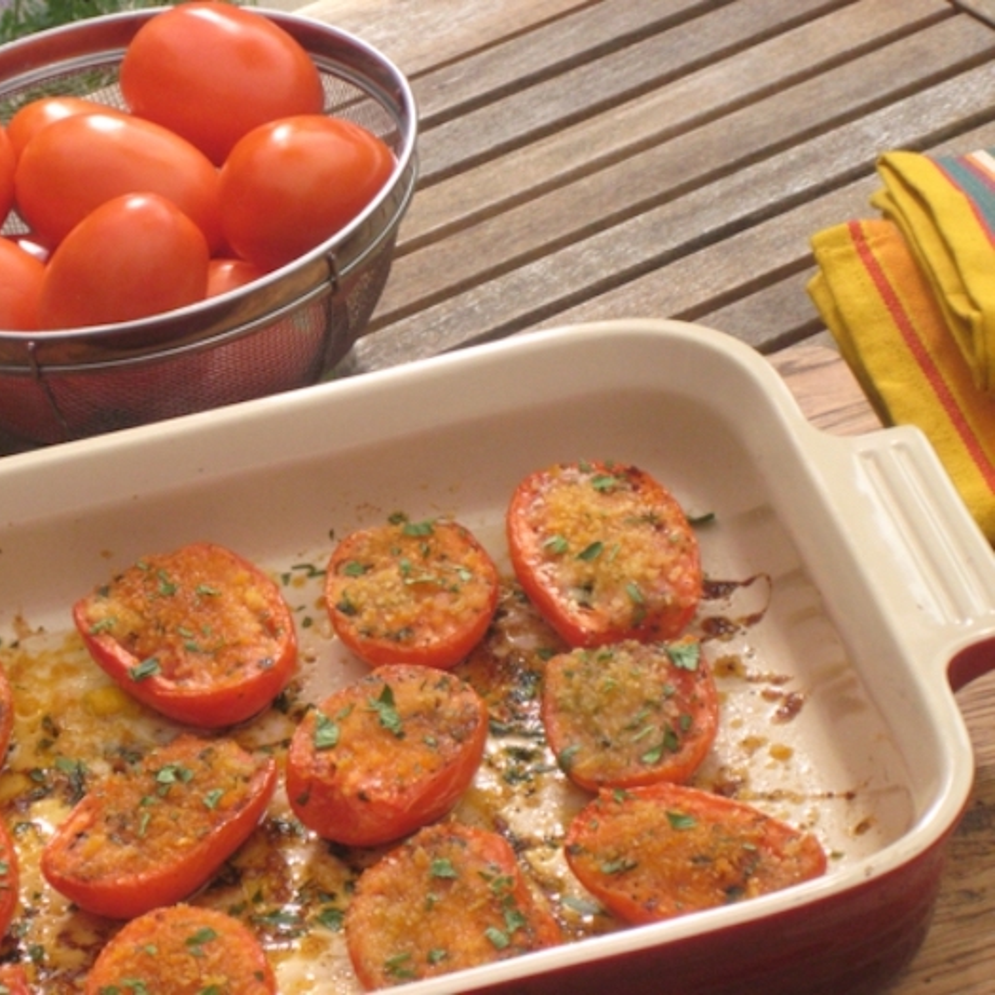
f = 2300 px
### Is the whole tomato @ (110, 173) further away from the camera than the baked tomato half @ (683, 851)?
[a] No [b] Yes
[b]

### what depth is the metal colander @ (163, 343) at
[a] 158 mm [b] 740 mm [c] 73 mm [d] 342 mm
[b]

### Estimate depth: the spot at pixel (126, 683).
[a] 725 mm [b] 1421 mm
[a]

